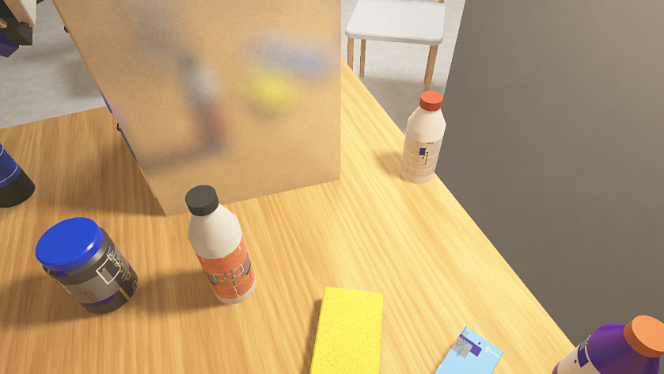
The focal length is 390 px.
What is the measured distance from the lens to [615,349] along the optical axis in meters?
0.339

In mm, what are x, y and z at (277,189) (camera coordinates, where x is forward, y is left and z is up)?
(613, 85, -5)

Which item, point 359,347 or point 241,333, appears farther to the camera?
point 241,333

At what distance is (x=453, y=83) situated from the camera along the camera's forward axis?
1077 millimetres

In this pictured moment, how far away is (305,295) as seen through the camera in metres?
0.498

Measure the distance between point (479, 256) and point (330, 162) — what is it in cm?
25.1

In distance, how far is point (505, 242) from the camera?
105.4 centimetres

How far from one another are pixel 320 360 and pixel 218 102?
1.049 ft

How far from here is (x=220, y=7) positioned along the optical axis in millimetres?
402

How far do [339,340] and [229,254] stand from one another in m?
0.152

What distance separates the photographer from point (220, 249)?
0.407 metres

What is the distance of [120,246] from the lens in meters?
0.552

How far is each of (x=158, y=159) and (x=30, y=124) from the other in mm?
437

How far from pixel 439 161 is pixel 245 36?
940 millimetres

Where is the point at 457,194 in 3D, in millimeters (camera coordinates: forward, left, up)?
(1215, -385, -24)

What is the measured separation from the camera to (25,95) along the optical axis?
2300mm

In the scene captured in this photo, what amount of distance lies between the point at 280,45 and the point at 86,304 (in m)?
0.379

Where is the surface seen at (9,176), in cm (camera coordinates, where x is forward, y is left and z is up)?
(58.2, 48.4, 1.6)

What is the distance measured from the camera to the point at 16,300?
0.497m
